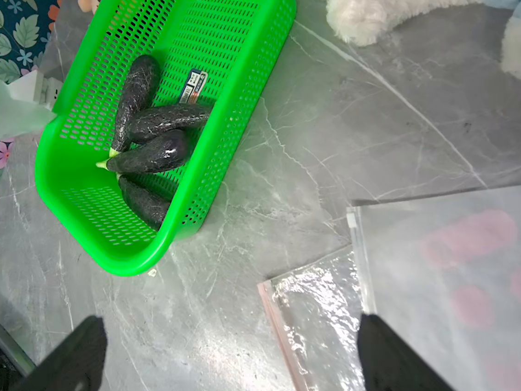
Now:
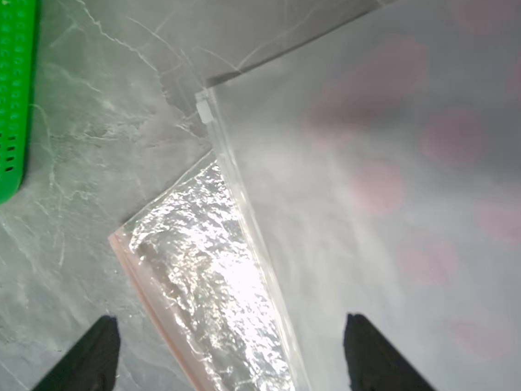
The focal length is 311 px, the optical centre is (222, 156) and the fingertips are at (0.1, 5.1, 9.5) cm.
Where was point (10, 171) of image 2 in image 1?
[199, 220]
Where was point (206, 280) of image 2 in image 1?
[325, 339]
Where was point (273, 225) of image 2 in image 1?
[387, 312]
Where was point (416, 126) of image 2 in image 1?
[506, 270]
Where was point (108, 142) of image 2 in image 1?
[270, 219]
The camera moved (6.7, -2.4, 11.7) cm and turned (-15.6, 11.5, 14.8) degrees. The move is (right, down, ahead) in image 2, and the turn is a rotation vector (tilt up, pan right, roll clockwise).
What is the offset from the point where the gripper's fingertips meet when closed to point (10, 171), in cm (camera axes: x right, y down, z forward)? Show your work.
Same point in image 1: (199, 220)
Lens distortion: small
Corrected for the turn = (199, 220) rotated by (15.6, -11.5, -14.8) degrees = (143, 148)
Parallax in x = 143 - 10 = 133 px
Pixels from centre = 143 - 222 = -79 px
Depth = (focal length * move right - pixels from centre * move ahead) / parallax = (311 * 6.7 - (-79) * 11.7) / 133 = (2083.7 - (-924.3)) / 133 = 3008 / 133 = 22.6 cm
Right of the camera ≈ -15.6 cm
Down from the camera ≈ 1.0 cm
From the fingertips = (right, down, depth) - fingertips = (-15.6, 1.0, 22.6) - (0.1, 5.1, 9.5) = (-15.7, -4.1, 13.1) cm
Would closing now pinch that exact spot? no
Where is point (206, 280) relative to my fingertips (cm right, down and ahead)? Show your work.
Same point in image 1: (325, 339)
Lens distortion: small
Corrected for the turn = (325, 339) rotated by (15.6, -11.5, -14.8) degrees = (280, 214)
Parallax in x = 280 - 206 = 74 px
Pixels from centre = 280 - 222 = 58 px
Depth = (focal length * move right - pixels from centre * move ahead) / parallax = (311 * 6.7 - 58 * 11.7) / 74 = (2083.7 - 678.6) / 74 = 1405.1 / 74 = 19.0 cm
Right of the camera ≈ -1.0 cm
Down from the camera ≈ 7.1 cm
From the fingertips = (right, down, depth) - fingertips = (-1.0, 7.1, 19.0) - (0.1, 5.1, 9.5) = (-1.1, 2.0, 9.5) cm
Would closing now pinch that exact spot? no
